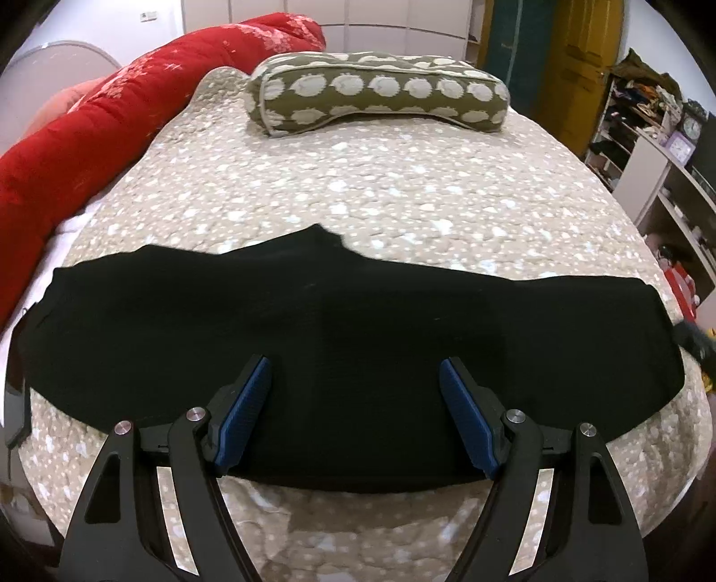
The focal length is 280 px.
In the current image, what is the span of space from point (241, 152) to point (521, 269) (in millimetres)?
339

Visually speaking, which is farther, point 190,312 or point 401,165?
point 401,165

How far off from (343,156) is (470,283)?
212 mm

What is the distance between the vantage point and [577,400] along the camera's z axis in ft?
0.331

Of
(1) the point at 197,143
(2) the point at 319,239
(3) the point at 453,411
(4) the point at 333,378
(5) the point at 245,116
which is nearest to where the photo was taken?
(3) the point at 453,411

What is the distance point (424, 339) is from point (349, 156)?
0.765 feet

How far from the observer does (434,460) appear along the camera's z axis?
9.2 centimetres

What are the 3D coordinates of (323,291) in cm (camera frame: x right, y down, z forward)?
(-1.5, -0.1, 13.2)

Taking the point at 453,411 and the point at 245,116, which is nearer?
the point at 453,411

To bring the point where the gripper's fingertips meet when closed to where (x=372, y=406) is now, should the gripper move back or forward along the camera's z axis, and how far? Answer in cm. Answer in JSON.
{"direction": "back", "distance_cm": 2.6}

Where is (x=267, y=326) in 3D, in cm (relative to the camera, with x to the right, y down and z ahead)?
(-4.1, 1.6, 12.4)

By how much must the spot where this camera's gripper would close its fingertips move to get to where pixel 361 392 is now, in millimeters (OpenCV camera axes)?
(3, 6, -22)

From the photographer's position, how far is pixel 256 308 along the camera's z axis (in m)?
0.129

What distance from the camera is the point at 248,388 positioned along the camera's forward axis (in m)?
0.087

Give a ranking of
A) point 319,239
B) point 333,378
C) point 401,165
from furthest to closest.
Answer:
point 401,165, point 319,239, point 333,378

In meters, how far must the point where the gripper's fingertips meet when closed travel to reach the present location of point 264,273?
0.066

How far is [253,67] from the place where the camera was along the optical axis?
48.8cm

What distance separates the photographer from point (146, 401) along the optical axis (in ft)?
0.323

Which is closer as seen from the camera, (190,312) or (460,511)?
(460,511)

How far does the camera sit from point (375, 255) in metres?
0.186

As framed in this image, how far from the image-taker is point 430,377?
0.111 m

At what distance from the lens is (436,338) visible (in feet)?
0.395

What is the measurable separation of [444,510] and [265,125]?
43.0cm

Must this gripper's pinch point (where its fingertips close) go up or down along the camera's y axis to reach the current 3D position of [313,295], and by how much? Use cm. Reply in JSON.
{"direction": "up", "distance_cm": 3.4}

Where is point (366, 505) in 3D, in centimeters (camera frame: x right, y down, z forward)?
(0.6, 9.8, 10.0)

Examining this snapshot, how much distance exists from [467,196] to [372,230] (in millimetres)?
111

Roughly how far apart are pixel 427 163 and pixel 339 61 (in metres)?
0.203
